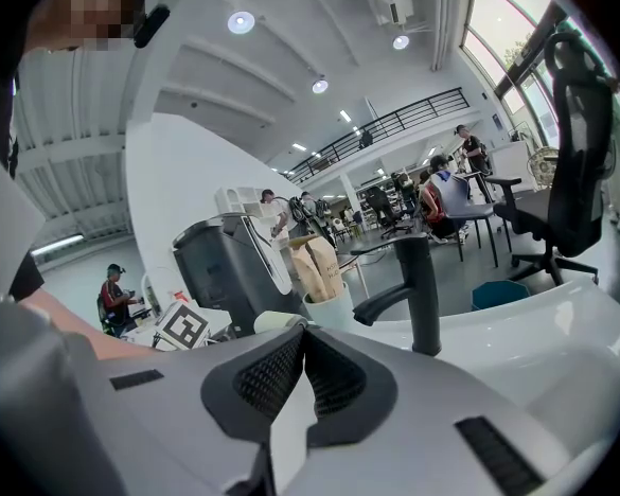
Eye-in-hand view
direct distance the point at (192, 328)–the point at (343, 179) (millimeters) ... 5806
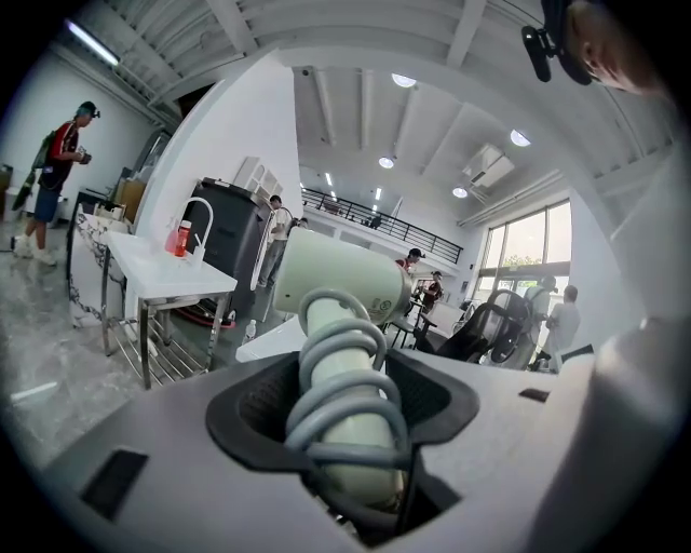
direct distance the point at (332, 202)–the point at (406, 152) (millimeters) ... 3569
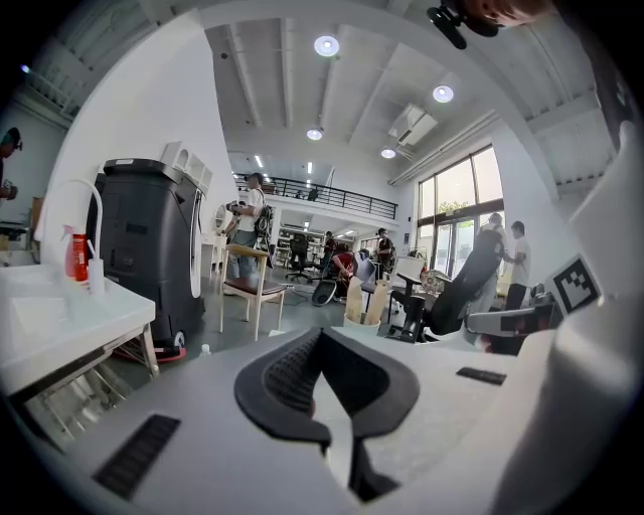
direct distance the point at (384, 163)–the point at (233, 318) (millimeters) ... 7976
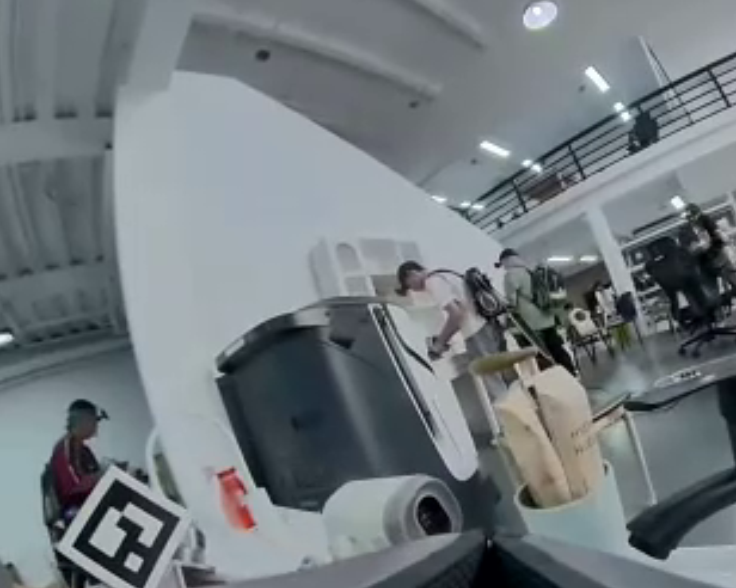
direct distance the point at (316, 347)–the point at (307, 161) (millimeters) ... 2363
